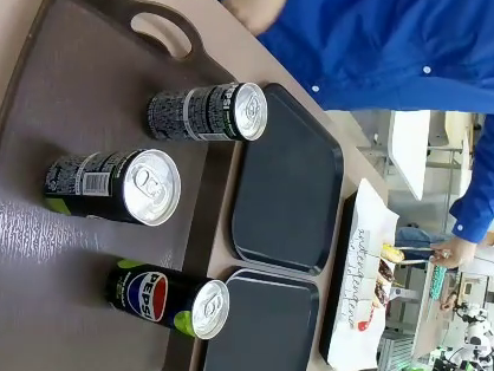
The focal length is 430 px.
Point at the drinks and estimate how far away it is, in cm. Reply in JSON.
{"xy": [117, 184], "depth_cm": 26.0}
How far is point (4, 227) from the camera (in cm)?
29.6
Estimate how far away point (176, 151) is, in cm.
45.5
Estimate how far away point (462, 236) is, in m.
0.989
